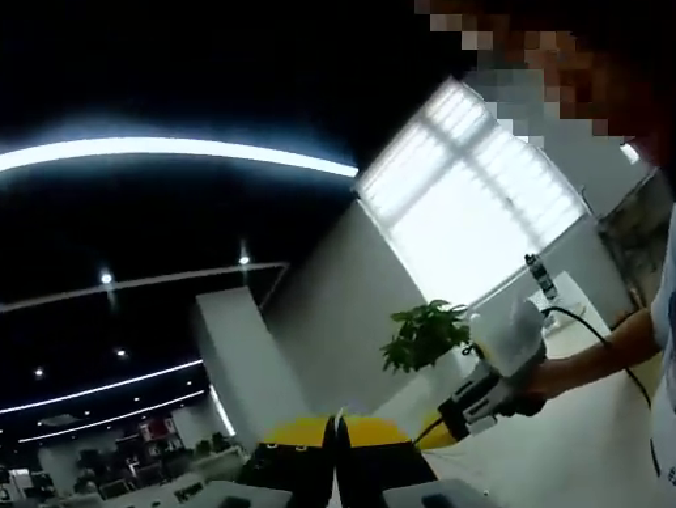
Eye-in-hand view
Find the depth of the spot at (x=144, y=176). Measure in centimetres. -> Somewhere near 176.7 centimetres.
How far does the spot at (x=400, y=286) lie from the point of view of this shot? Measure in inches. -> 96.5 inches.
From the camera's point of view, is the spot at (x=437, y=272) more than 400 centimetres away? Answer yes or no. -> no
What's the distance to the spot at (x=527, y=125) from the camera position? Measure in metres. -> Around 1.593 metres.
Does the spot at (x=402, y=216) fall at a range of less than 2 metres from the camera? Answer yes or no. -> no
